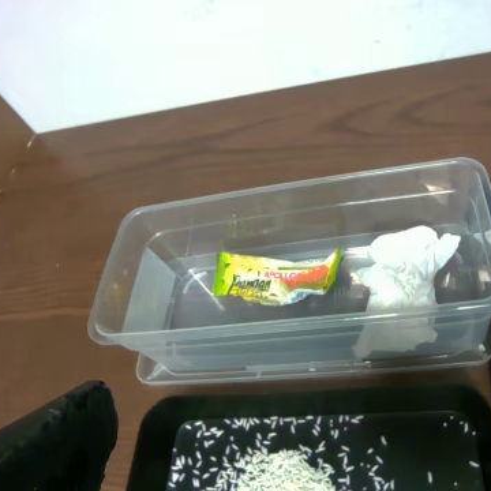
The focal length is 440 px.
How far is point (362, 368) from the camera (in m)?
0.37
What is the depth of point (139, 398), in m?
0.42
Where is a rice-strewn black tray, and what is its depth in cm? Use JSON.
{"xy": [405, 413], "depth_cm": 34.8}
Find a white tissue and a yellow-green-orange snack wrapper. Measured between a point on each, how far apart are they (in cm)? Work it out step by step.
White tissue: pixel (408, 253), depth ≈ 39.4 cm
Yellow-green-orange snack wrapper: pixel (272, 281), depth ≈ 42.3 cm
Gap across the image ≈ 12.7 cm
Depth gap = 42.3 − 39.4 = 2.9 cm
Total distance = √(gap across the image² + depth gap²) = √(12.7² + 2.9²) = 13.0 cm
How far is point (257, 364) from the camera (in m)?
0.39
